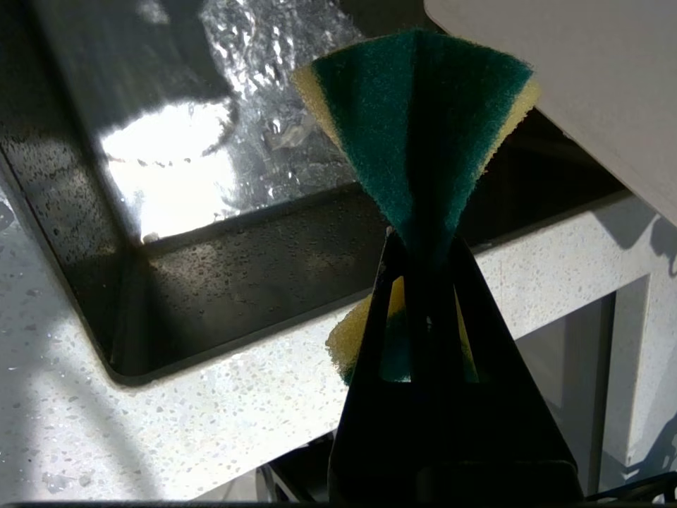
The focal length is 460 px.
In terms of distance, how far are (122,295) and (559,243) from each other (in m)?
0.366

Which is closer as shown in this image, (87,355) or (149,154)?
(87,355)

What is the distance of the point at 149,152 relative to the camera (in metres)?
0.441

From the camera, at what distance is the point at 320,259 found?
0.407 meters

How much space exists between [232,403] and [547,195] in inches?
12.90

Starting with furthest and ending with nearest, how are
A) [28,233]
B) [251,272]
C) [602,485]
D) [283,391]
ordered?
[602,485]
[251,272]
[283,391]
[28,233]

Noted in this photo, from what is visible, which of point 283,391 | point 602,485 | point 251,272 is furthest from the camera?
point 602,485

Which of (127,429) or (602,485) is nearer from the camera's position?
(127,429)

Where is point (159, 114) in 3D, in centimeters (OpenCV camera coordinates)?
(-16.2, -12.7, 43.7)

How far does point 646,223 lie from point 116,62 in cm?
51.4

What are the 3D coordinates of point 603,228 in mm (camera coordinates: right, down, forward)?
(250, -25, 410)

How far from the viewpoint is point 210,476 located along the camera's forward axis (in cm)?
32.0

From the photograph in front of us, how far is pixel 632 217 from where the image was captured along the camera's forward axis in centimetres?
41.9

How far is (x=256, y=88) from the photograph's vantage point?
1.519 feet

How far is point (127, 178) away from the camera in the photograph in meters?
0.439

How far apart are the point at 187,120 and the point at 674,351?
24.14 inches

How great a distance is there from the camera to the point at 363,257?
0.396 meters

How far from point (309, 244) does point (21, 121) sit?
230mm

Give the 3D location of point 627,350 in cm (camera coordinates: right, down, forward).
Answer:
(34.6, 11.5, 51.3)

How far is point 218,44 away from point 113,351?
29.4cm

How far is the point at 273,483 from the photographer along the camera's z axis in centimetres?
75.7

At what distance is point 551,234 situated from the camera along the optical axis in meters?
0.386

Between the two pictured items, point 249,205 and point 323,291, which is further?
point 249,205
